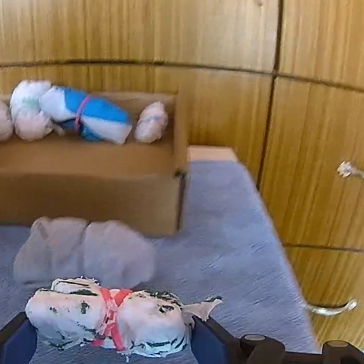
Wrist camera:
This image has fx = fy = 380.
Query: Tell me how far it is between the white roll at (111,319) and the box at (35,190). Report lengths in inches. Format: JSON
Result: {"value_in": 5}
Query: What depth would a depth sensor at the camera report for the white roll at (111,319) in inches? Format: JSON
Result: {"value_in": 5}
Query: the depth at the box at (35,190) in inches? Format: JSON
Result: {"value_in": 9}
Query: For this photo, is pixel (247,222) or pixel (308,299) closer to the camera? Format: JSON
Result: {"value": "pixel (247,222)"}
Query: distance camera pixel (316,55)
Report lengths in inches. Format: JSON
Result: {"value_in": 15}
